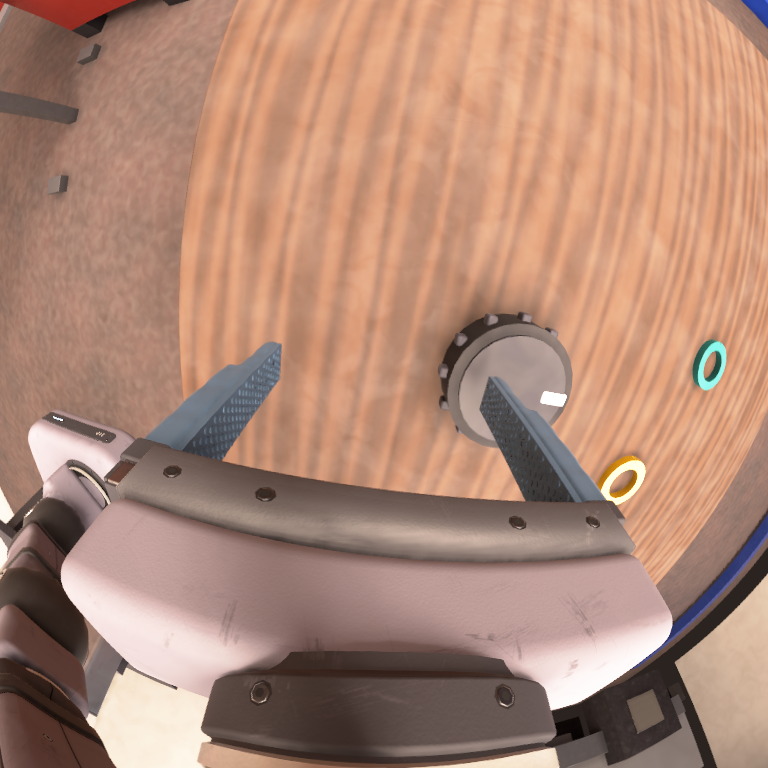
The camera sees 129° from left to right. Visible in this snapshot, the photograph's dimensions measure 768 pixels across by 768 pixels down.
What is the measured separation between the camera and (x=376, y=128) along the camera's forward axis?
0.202 m

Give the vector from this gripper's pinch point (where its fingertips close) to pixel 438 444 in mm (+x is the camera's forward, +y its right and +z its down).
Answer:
(94, 49, 59)

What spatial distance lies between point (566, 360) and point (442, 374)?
0.095m

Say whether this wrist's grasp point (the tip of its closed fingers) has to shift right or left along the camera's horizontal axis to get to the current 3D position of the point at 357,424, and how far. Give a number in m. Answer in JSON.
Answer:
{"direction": "left", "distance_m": 0.023}

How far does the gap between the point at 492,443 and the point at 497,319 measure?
95 mm

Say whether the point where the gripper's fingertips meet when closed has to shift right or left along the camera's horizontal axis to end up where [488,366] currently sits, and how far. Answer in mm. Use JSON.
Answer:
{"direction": "right", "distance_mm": 72}

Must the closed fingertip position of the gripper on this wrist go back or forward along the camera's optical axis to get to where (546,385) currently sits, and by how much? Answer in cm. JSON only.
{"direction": "forward", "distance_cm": 2.3}

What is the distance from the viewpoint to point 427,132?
20.2 centimetres

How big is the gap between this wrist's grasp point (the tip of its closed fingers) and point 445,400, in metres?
0.068

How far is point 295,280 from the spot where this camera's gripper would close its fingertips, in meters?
0.109

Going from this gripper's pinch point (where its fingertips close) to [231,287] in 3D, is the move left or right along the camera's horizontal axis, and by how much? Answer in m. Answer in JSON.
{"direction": "left", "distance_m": 0.123}

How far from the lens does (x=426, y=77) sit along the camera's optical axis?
18.3cm

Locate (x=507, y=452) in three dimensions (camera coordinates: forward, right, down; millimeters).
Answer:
(162, 62, 35)

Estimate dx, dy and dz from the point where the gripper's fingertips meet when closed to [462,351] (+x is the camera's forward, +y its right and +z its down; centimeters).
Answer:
(2.0, 5.4, -1.8)

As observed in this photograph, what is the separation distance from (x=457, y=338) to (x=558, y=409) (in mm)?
100

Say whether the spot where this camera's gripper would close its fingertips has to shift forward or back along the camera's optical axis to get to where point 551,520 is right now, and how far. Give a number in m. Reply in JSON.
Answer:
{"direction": "back", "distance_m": 0.134}

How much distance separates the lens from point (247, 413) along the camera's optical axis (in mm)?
154

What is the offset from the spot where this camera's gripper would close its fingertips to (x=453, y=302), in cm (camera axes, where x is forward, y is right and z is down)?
(4.5, 5.3, -5.8)

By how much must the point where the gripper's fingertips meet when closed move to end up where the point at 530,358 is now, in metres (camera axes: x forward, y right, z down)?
(0.016, 0.103, -0.014)

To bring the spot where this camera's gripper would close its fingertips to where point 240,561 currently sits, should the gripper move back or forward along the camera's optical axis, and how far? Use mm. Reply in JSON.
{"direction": "back", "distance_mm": 158}
